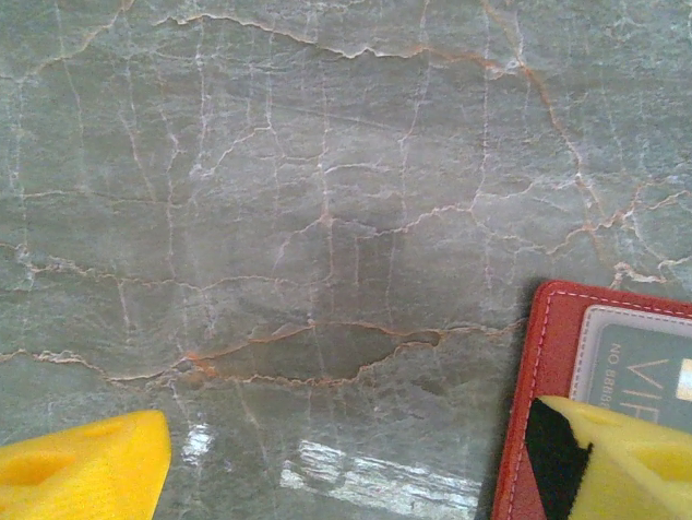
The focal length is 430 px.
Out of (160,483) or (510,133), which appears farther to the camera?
(510,133)

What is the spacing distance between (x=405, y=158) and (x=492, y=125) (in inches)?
1.03

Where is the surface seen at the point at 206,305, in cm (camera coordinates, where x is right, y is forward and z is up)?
(-4.1, 12.4, -1.3)

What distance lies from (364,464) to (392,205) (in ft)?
0.25

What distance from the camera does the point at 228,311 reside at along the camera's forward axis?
0.408 feet

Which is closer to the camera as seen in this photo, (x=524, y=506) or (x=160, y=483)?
(x=160, y=483)

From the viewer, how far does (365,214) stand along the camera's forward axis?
123 mm

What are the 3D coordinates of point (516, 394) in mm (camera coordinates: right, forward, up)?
(48, 121, -38)

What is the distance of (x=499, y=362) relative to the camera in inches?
4.86

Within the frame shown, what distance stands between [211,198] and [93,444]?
0.232 ft

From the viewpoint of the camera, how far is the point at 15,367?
12.6 cm

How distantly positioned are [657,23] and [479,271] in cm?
8.4

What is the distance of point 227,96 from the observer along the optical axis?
0.12 m

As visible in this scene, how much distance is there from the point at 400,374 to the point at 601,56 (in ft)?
0.35

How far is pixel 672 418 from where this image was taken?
4.61 inches

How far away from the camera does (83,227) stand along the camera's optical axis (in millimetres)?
124

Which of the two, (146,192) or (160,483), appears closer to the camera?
(160,483)

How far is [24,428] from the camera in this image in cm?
12.7

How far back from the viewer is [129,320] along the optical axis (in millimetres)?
125

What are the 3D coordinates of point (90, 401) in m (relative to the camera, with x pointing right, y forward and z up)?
(-0.076, 0.126, -0.042)

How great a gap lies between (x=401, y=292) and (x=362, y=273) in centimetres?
1.2
